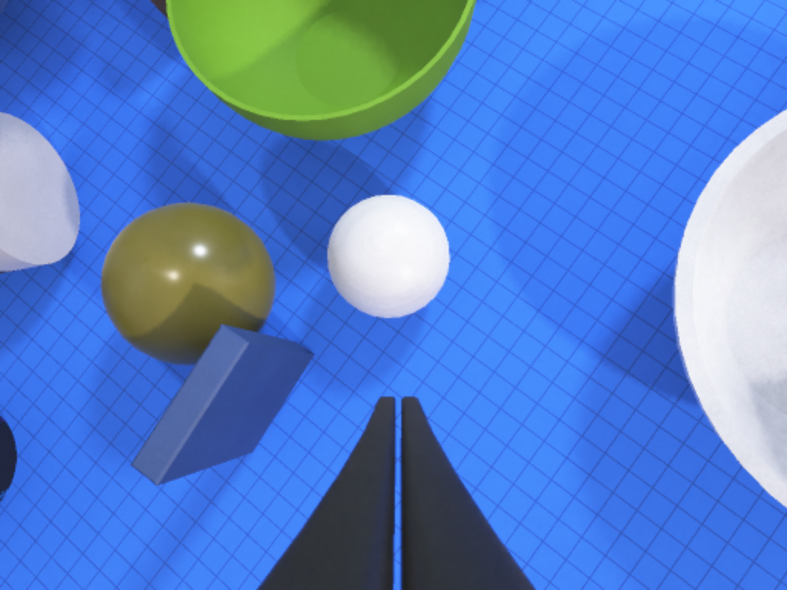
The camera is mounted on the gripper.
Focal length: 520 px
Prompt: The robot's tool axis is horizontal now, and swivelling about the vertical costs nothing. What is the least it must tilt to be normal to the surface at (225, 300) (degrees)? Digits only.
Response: 39

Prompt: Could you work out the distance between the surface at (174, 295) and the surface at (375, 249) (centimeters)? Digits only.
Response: 6.2

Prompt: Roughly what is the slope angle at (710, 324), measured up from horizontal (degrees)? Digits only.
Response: 49

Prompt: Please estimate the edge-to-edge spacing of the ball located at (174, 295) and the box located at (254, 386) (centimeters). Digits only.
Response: 0.6

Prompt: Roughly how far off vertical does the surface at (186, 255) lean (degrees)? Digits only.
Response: 66

